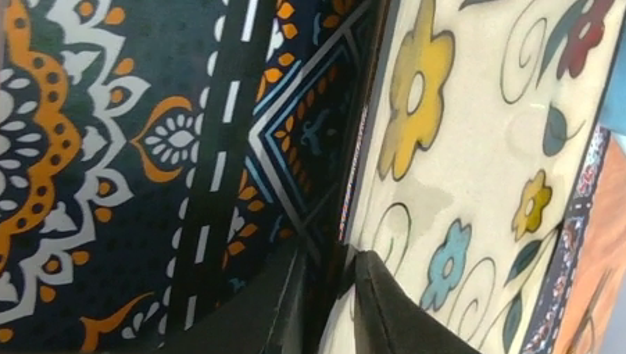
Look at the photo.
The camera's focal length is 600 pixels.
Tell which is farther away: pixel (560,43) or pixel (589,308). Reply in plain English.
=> Between pixel (560,43) and pixel (589,308), the object deeper in the scene is pixel (589,308).
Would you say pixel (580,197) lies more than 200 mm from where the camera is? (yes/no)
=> Yes.
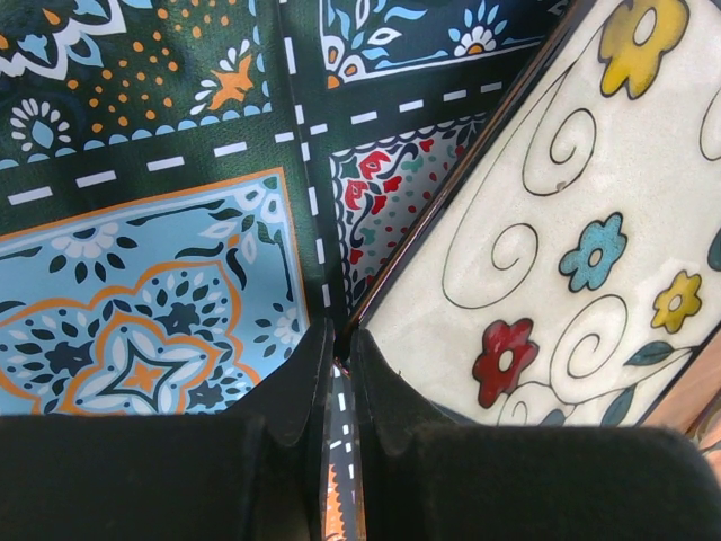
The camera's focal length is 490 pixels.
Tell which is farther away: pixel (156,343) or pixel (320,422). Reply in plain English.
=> Between pixel (156,343) and pixel (320,422), the object deeper in the scene is pixel (156,343).
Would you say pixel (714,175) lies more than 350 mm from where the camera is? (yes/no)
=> No.
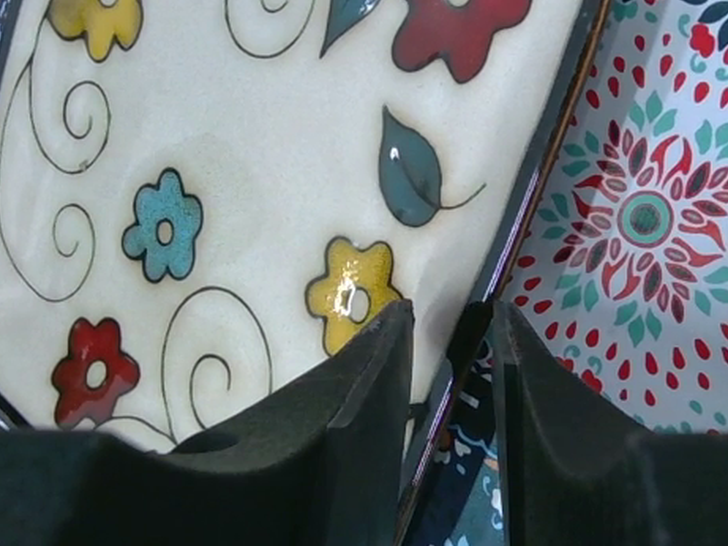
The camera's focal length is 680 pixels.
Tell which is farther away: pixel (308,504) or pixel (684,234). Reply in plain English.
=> Between pixel (308,504) and pixel (684,234), the object deeper in the scene is pixel (684,234).
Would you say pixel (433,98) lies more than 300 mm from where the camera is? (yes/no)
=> No.
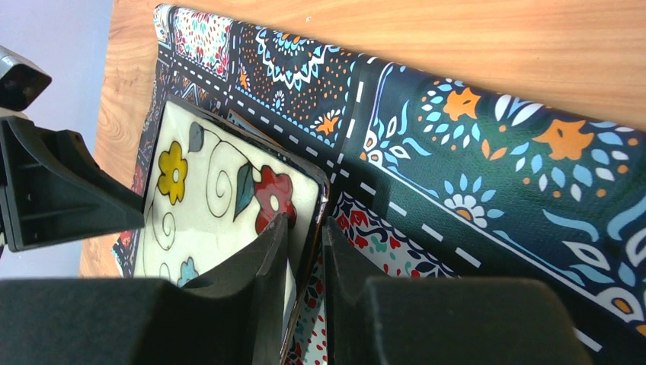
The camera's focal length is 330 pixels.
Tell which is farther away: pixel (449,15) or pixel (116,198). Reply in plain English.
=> Between pixel (449,15) and pixel (116,198), the object deeper in the scene is pixel (116,198).
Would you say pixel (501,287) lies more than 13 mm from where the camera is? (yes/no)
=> Yes.
